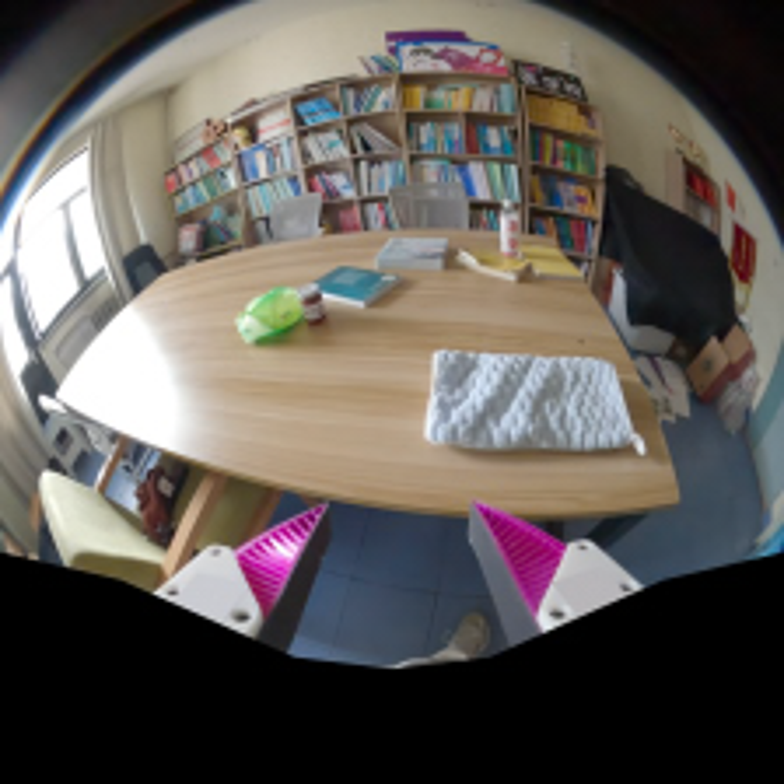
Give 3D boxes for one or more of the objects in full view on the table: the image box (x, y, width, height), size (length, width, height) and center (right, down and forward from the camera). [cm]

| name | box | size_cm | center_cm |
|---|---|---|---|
| white knitted cloth | [424, 350, 220, 105] | [35.6, 17.6, 4.6] | [23.5, 1.8, 45.5] |

